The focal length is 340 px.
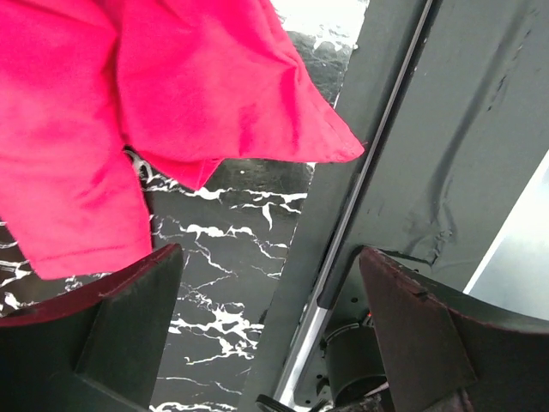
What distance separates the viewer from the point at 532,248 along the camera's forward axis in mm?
284

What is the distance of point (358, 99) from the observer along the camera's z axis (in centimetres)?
23.4

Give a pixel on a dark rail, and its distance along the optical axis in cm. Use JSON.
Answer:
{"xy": [378, 139], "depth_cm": 24.7}

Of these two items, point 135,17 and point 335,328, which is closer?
point 135,17

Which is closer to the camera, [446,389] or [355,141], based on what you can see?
[446,389]

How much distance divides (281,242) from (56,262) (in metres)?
0.187

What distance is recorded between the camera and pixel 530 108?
0.762ft

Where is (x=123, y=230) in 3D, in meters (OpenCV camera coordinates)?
(-0.118, 0.017, 0.259)

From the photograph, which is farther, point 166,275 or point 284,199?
point 284,199

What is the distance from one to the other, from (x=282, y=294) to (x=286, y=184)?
0.109 m

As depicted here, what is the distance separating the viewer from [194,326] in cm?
31.5

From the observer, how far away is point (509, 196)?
260mm

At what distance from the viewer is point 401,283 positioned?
0.338 ft

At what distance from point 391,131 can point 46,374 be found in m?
0.235

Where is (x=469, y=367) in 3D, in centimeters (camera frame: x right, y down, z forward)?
(3.9, 3.2, 6.7)

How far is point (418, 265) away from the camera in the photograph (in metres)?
0.281

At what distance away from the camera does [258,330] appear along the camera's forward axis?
0.319 metres

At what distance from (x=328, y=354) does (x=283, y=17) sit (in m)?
0.261
